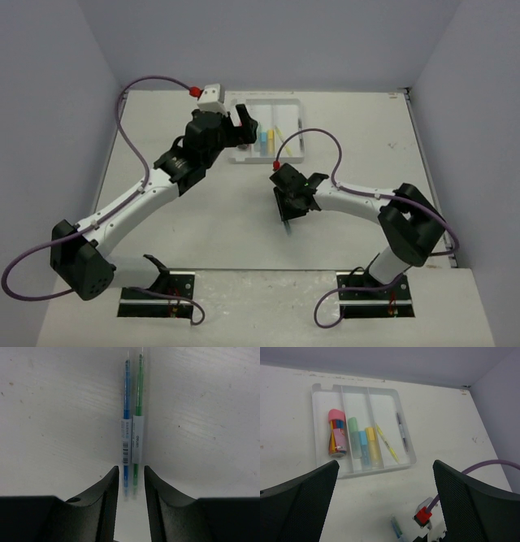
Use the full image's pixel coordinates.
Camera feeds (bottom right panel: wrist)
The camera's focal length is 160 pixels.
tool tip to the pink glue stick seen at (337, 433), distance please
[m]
0.275
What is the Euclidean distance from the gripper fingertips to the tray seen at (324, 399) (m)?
0.390
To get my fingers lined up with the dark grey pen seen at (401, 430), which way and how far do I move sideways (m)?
right 0.038
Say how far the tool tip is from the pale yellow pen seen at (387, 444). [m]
0.325
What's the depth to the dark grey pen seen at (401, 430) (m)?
0.509
